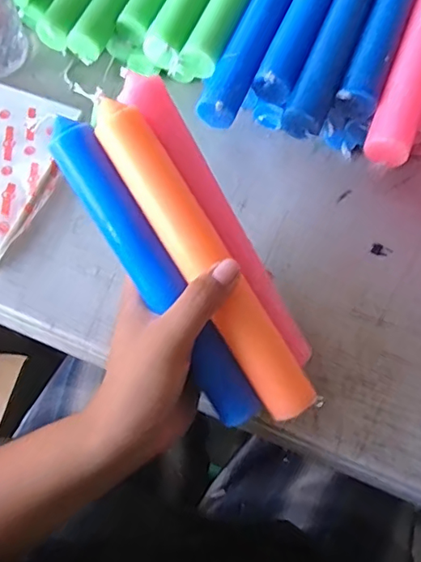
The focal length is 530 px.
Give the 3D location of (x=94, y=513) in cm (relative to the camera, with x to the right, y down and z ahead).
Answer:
(-9.0, 17.8, 41.3)

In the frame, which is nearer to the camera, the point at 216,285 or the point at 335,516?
the point at 216,285

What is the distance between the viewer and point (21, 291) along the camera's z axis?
1.260 ft

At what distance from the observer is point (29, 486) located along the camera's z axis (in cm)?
29.9

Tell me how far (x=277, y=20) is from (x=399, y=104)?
0.113m

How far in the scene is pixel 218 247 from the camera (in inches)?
11.75

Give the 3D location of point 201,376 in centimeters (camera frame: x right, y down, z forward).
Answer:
(-0.6, 5.5, 31.1)

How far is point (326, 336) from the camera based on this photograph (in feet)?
1.237

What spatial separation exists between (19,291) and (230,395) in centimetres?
17.8

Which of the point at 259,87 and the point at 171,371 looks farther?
the point at 259,87

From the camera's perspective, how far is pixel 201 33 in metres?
0.380

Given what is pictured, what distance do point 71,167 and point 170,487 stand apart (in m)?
0.350

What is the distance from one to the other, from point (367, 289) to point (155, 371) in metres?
0.184

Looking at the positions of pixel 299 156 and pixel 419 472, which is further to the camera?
pixel 299 156

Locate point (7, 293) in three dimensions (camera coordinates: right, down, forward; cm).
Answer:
(-15.0, 0.9, 38.3)

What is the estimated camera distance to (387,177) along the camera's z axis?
42.1 centimetres

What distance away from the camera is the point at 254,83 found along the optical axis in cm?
37.2

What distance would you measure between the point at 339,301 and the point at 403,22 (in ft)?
0.686

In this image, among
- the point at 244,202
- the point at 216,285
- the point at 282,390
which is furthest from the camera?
the point at 244,202

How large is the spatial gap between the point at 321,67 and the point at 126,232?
0.189m

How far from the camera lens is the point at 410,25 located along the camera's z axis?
0.383m

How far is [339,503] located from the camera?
0.507 m

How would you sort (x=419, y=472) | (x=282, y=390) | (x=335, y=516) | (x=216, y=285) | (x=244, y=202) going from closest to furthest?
(x=216, y=285)
(x=282, y=390)
(x=419, y=472)
(x=244, y=202)
(x=335, y=516)
